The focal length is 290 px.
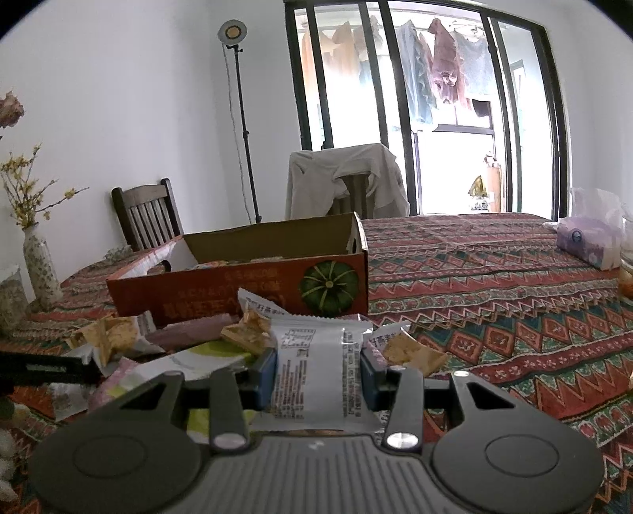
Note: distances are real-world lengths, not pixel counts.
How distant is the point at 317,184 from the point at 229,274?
1.06 meters

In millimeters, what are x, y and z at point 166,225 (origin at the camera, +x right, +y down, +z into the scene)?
(-686, -271, 1195)

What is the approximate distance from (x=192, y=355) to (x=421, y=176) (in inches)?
143.25

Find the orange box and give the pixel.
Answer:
(253, 293)

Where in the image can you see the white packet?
(317,371)

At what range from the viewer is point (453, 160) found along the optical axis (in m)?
3.26

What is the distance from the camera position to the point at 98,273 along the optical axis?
654mm

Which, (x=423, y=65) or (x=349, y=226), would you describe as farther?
(x=423, y=65)

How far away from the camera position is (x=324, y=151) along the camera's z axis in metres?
1.22

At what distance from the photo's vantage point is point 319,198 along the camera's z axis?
1273 millimetres

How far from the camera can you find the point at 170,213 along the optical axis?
1230mm

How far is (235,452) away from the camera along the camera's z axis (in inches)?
2.05

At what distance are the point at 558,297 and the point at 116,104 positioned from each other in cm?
143.0

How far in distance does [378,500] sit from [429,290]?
1.101ft

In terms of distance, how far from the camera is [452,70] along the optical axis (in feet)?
6.73

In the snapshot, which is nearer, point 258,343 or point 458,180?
point 258,343

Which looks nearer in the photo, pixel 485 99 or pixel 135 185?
pixel 135 185

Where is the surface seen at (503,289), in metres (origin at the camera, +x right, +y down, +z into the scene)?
(0.234, 0.005, 0.319)

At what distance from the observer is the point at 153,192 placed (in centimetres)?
110.4
